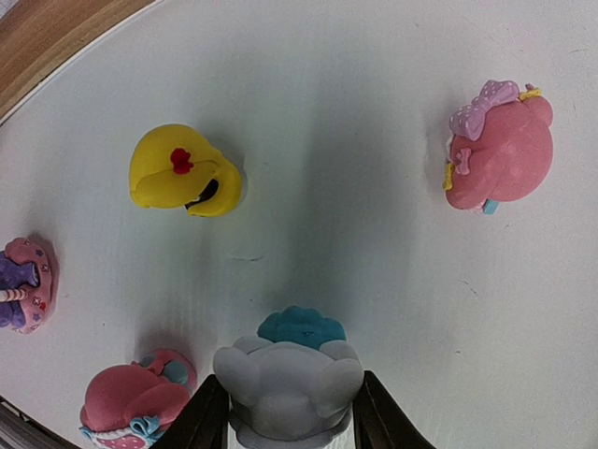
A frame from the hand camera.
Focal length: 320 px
From where the picture was taken, the pink round toy at (501, 151) is about 0.09 metres away.
From where the picture was taken, the spot at pixel (160, 401) is about 0.10 metres away.
From where the picture was taken, the spot at pixel (175, 212) is about 0.16 metres away.
From where the picture was taken, the yellow toy at (185, 171) is about 0.10 metres away.
From where the picture was taken, the spot at pixel (252, 276) is about 0.15 metres away.
From where the picture was taken, the spot at pixel (70, 68) is about 0.19 metres away.
